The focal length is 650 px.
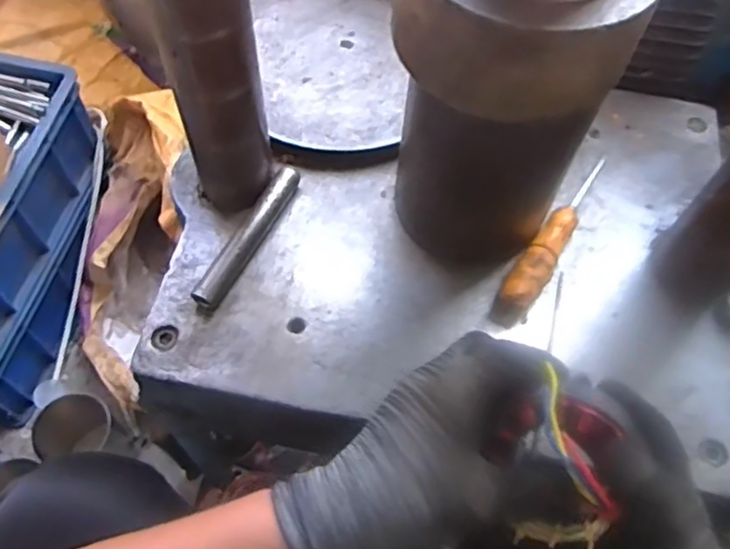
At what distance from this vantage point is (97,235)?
90.7cm

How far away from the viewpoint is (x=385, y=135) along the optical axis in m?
0.588

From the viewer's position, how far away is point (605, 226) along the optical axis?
0.576m

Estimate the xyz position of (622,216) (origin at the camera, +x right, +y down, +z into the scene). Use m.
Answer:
(0.229, -0.052, 0.582)

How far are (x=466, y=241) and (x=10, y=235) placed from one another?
2.017ft

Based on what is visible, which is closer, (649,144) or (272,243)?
(272,243)

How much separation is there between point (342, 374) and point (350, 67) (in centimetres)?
30.0

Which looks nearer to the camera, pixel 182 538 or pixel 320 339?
pixel 182 538

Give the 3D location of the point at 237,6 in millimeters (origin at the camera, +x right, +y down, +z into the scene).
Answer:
(-80, -167, 407)

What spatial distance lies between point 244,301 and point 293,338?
52mm

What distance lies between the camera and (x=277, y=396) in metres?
0.495

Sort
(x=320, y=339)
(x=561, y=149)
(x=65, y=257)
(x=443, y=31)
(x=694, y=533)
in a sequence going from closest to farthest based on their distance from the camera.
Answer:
(x=694, y=533), (x=443, y=31), (x=561, y=149), (x=320, y=339), (x=65, y=257)

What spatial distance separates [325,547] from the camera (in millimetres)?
336

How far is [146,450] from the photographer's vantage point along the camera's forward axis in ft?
2.951

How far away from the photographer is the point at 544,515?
0.355 metres

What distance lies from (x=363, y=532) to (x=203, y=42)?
30.9 centimetres

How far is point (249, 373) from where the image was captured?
0.501 meters

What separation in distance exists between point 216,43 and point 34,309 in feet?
1.921

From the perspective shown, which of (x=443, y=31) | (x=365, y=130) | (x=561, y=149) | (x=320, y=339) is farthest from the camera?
(x=365, y=130)

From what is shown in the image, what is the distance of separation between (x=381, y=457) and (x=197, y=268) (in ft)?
0.847

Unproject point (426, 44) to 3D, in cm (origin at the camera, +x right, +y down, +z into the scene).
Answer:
(3.4, -12.7, 36.1)

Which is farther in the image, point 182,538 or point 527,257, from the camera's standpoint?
point 527,257

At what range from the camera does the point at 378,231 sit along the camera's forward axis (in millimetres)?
565
